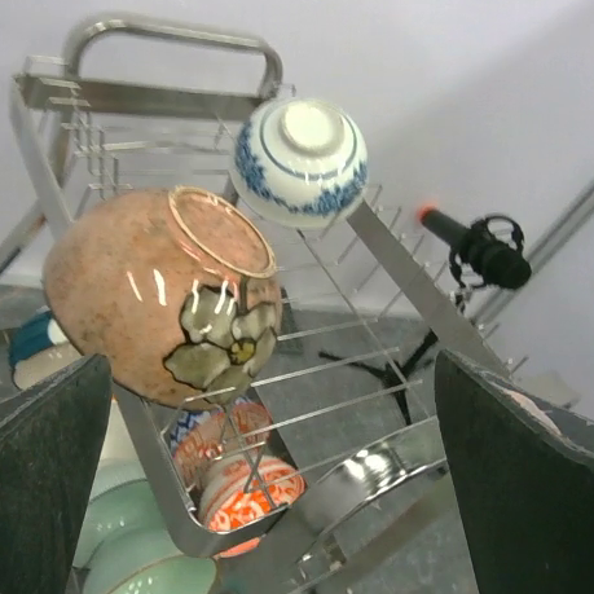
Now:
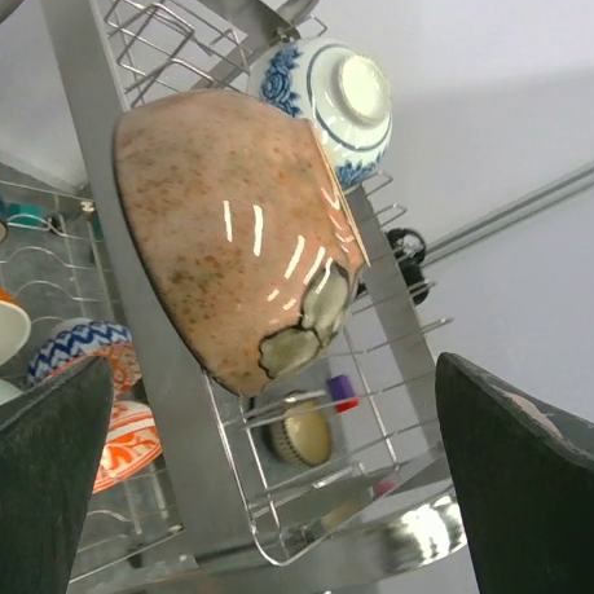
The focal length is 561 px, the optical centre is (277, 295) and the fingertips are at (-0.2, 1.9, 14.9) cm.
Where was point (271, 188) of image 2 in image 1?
[128, 251]
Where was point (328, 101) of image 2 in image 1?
[283, 149]
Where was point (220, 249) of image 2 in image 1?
[103, 306]
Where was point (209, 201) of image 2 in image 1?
[88, 277]
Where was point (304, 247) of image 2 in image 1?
[165, 283]
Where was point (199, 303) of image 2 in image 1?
[105, 348]
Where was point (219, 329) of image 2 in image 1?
[127, 363]
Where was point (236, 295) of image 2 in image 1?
[125, 334]
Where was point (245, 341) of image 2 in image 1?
[150, 365]
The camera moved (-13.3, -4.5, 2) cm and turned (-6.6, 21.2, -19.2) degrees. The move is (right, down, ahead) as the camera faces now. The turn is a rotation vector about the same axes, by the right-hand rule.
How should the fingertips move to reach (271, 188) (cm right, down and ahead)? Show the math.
Same point in image 1: (128, 251)
Lens distortion: small
Corrected for the turn = (128, 251) rotated by (6.6, -21.2, 19.2) degrees = (-92, 74)
Disparity in x = -92 − 271 = -363 px
Pixels from centre = -92 − 277 = -369 px
Depth = (focal length × move right − pixels from centre × move ahead) ÷ disparity = (561 × (-13.3) − (-369) × 2) ÷ (-363) = (-7461.3 − (-738)) ÷ (-363) = -6723.3 ÷ (-363) = 18.5 cm
Right of the camera = (x − centre x) × depth ÷ focal length = (271 − 277) × 18.5 ÷ 561 = -0.2 cm
Down from the camera = (y − centre y) × depth ÷ focal length = (188 − 295) × 18.5 ÷ 561 = -3.5 cm
Offset = (right, down, depth) − fingertips = (-0.2, -3.5, 18.5) − (-0.2, 1.9, 14.9) = (0.0, -5.4, 3.6) cm
Between the fingers? no
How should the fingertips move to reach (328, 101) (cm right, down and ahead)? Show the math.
Same point in image 1: (283, 149)
Lens distortion: small
Corrected for the turn = (283, 149) rotated by (6.6, -21.2, 19.2) degrees = (132, 43)
Disparity in x = 132 − 328 = -196 px
Pixels from centre = 132 − 277 = -145 px
Depth = (focal length × move right − pixels from centre × move ahead) ÷ disparity = (561 × (-13.3) − (-145) × 2) ÷ (-196) = (-7461.3 − (-290)) ÷ (-196) = -7171.3 ÷ (-196) = 36.6 cm
Right of the camera = (x − centre x) × depth ÷ focal length = (328 − 277) × 36.6 ÷ 561 = 3.3 cm
Down from the camera = (y − centre y) × depth ÷ focal length = (101 − 295) × 36.6 ÷ 561 = -12.7 cm
Offset = (right, down, depth) − fingertips = (3.3, -12.7, 36.6) − (-0.2, 1.9, 14.9) = (3.5, -14.6, 21.7) cm
Between the fingers? no
